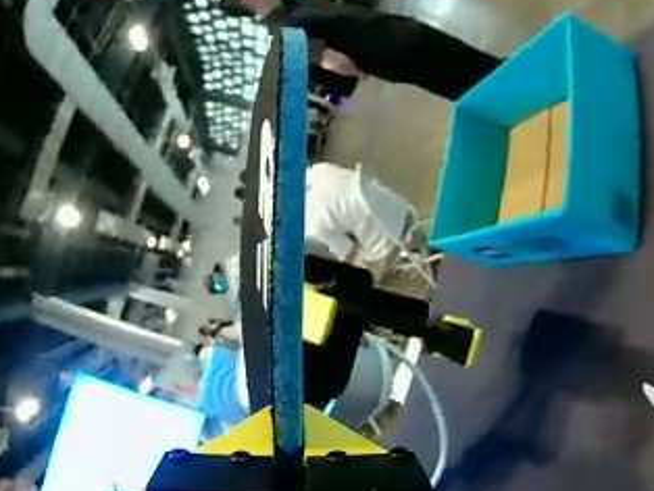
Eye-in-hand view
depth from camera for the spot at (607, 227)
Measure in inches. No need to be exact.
17 inches.
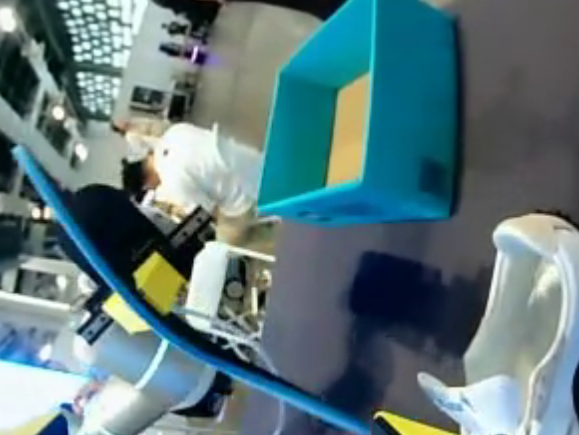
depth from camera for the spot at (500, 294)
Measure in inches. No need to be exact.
12 inches.
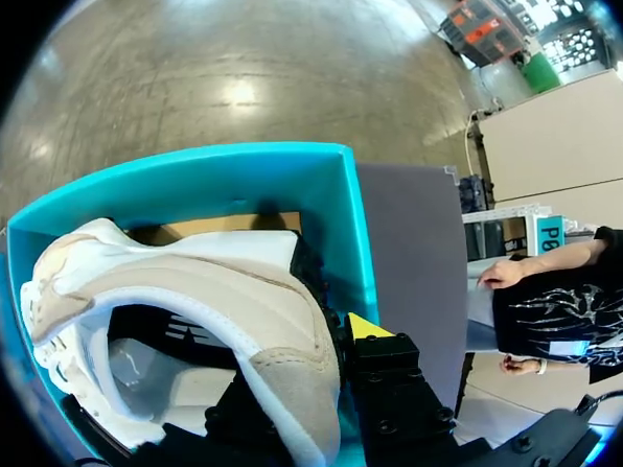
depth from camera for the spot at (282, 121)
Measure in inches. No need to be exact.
43 inches.
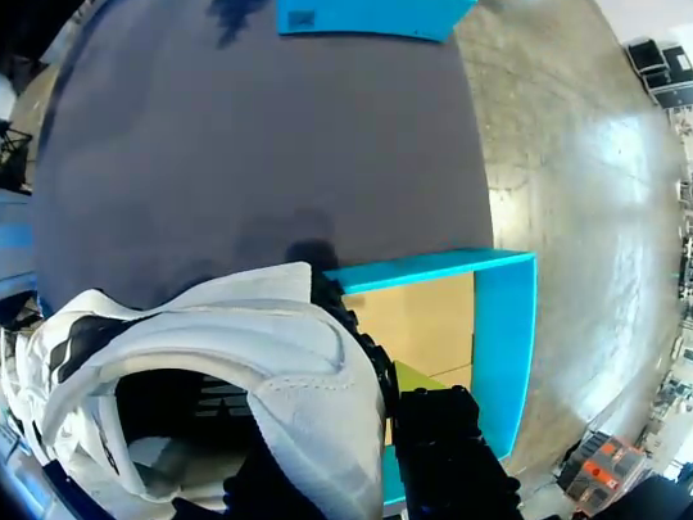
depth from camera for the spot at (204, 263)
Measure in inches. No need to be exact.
14 inches.
